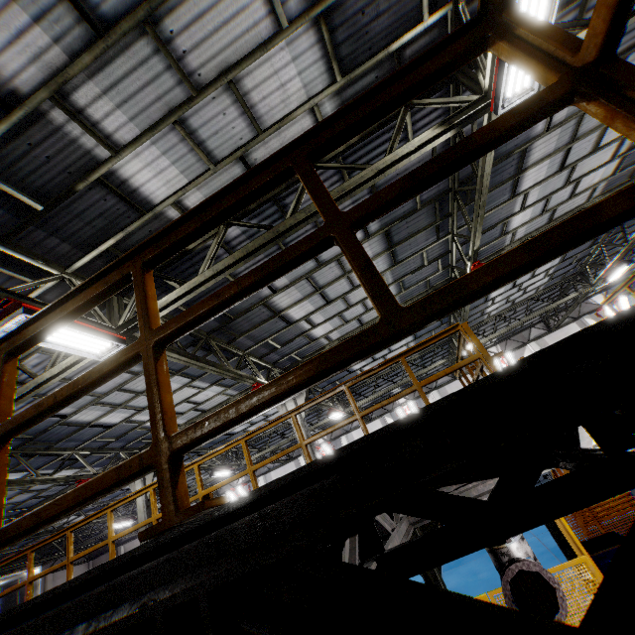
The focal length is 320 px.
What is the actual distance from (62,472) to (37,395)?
24.3ft

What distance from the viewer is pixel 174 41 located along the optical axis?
3818mm

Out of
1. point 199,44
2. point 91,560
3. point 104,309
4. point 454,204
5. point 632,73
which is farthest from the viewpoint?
point 91,560

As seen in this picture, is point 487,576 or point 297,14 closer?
point 297,14

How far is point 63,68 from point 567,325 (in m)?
29.0

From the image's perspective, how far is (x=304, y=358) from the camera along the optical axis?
12.9m

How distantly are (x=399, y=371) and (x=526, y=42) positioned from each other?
66.9 feet

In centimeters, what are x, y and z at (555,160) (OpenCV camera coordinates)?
(639, -423, 854)

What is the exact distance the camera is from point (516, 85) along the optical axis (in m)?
4.37

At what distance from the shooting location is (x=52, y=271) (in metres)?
5.48

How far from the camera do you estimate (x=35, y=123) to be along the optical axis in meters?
3.95

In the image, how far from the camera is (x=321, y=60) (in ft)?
15.0

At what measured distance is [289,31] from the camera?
4094 mm

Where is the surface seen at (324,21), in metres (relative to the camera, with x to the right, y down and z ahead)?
(0.10, -3.87, 4.15)

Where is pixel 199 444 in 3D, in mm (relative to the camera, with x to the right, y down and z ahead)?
(-443, 480, 1196)

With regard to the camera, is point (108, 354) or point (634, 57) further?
point (634, 57)

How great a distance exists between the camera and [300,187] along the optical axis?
221 inches

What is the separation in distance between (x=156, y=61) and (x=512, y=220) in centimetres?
1050

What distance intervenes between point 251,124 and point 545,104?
474cm

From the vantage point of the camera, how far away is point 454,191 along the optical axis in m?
7.78

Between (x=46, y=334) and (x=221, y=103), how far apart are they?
4173mm

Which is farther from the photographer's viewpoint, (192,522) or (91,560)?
(91,560)

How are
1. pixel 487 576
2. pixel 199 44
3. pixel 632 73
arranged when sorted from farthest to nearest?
pixel 487 576
pixel 199 44
pixel 632 73
